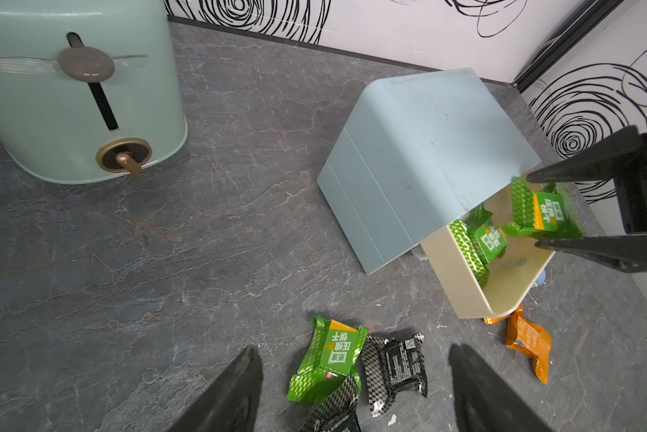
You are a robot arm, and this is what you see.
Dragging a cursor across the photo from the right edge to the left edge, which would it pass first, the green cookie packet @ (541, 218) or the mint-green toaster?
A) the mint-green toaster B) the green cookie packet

B

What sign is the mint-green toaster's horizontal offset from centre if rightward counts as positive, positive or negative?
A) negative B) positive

A

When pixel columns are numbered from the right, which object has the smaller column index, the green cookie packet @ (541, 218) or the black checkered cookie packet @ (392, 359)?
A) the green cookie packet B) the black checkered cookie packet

A

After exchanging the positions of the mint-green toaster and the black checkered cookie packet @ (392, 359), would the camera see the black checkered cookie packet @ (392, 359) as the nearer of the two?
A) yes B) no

A

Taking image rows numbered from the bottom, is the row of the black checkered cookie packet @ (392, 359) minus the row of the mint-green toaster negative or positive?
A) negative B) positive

A

